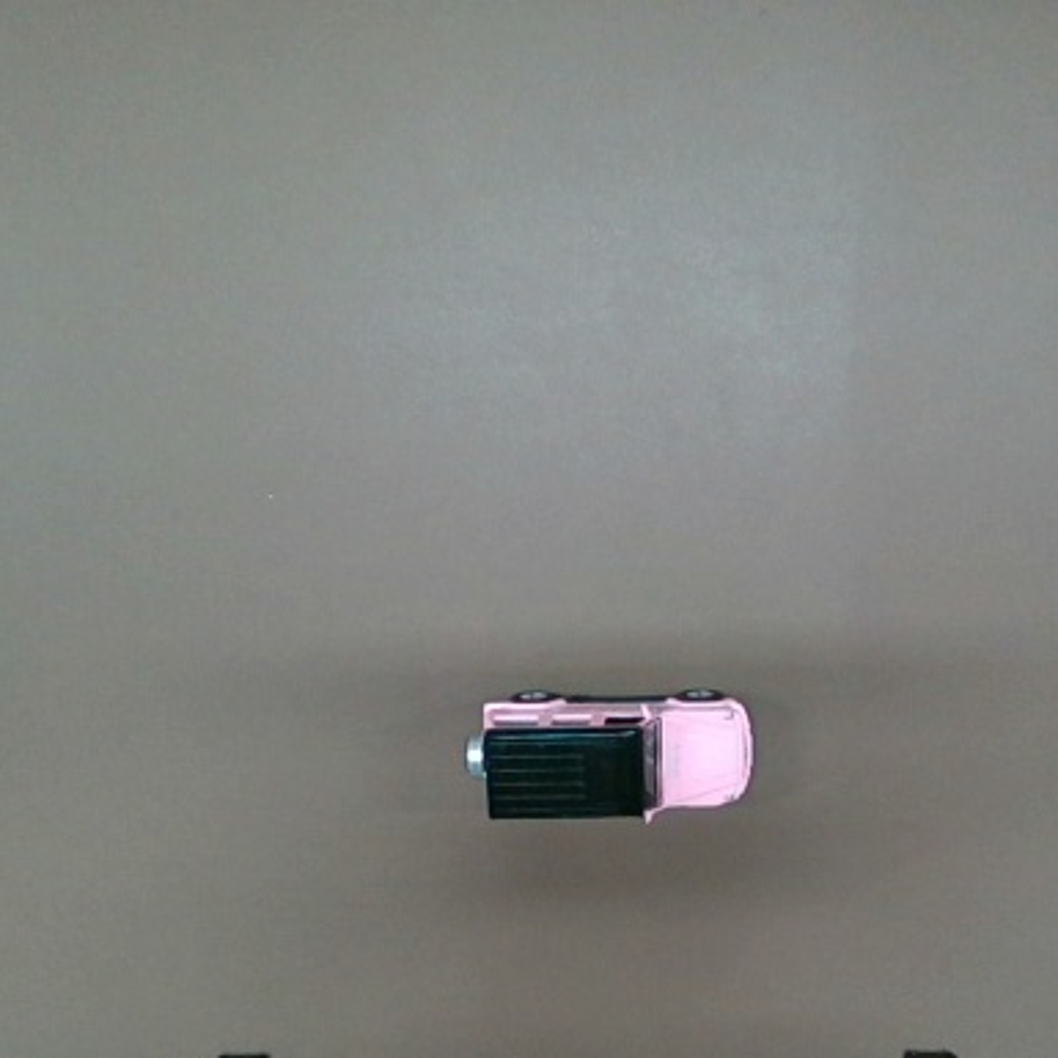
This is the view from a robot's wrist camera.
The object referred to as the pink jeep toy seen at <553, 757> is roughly 13.0 centimeters long.
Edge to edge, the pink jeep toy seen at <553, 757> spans 5.4 centimeters.
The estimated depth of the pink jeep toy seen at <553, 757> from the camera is 47.1 centimeters.
